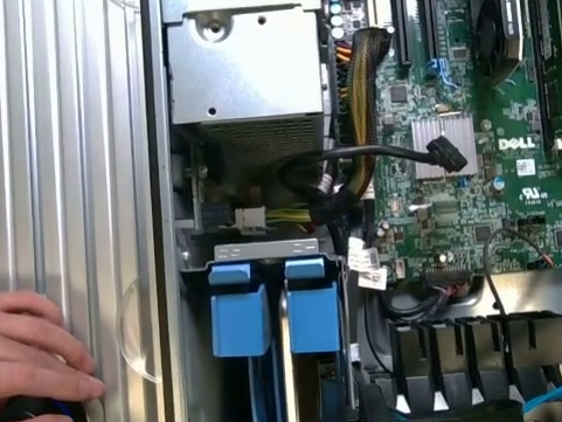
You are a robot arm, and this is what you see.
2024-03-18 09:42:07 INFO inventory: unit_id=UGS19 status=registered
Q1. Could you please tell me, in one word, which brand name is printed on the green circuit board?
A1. Dell

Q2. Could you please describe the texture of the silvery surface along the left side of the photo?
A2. Long parallel ridges

Q3. Tell me the distance from the viewpoint to point column 54, row 263.
A3. 37.7 centimetres

Q4. Estimate the distance from the camera to the spot at column 311, row 315.
A4. 19.5 centimetres

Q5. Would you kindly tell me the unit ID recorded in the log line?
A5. The unit ID recorded in the log line is UGS19.

Q6. distance from camera to point column 297, row 332?
A6. 19.5 centimetres

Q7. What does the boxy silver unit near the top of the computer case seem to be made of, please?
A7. It seems to be made of metal.

